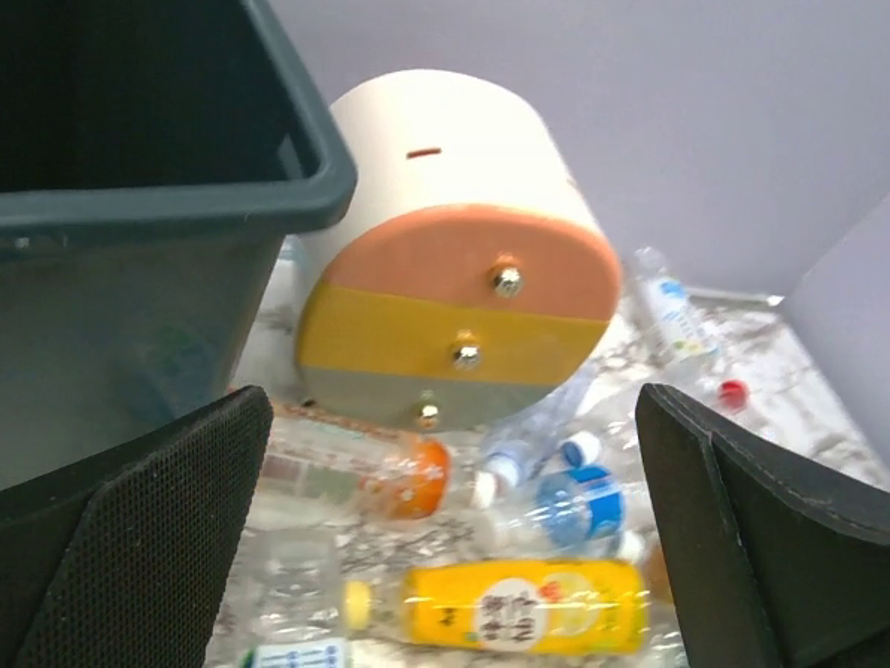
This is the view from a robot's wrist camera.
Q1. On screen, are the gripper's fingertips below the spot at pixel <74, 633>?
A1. no

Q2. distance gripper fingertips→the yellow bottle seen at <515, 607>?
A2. roughly 33.7 centimeters

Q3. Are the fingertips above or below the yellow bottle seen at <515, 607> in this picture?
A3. above

